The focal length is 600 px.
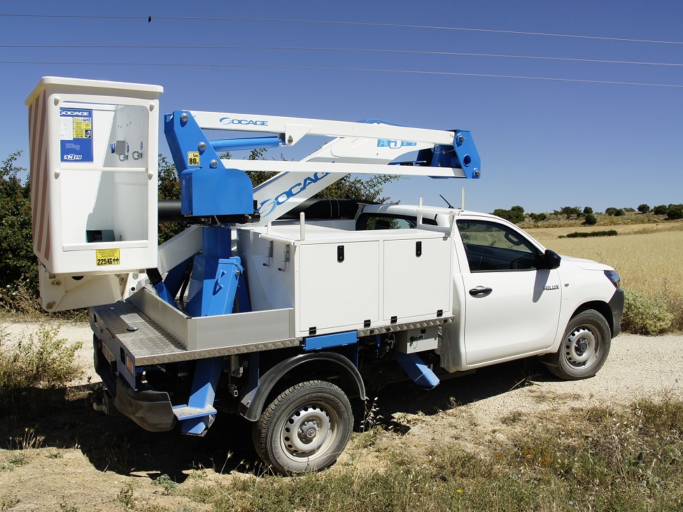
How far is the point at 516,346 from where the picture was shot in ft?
21.3

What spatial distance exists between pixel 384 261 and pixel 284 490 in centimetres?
203

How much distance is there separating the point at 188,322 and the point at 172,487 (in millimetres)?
1311

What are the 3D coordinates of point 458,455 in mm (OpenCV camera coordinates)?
(1005, 1714, 5155)

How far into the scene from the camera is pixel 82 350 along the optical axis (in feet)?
28.2

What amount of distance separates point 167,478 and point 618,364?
6232 millimetres

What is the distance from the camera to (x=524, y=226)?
57782 millimetres

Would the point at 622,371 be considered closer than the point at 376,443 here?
No

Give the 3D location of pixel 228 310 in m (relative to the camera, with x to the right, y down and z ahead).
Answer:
(-0.98, 0.47, 5.17)

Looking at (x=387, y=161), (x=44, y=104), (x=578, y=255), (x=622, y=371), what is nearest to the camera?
(x=44, y=104)

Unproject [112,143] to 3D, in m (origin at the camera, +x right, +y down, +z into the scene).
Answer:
(-1.95, -0.96, 5.09)

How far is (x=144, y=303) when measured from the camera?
5.51 m

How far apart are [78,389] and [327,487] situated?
3.81 metres

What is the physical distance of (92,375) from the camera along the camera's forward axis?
7.45 m

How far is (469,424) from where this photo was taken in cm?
618

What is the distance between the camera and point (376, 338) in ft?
17.7

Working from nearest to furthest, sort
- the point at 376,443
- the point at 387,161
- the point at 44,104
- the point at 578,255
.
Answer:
the point at 44,104, the point at 376,443, the point at 387,161, the point at 578,255

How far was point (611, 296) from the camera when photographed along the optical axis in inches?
290

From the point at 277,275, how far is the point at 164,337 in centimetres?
103

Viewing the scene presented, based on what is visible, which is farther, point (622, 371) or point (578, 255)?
point (578, 255)

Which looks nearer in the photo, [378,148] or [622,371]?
[378,148]

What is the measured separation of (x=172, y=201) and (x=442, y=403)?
146 inches

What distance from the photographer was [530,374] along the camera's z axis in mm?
7670
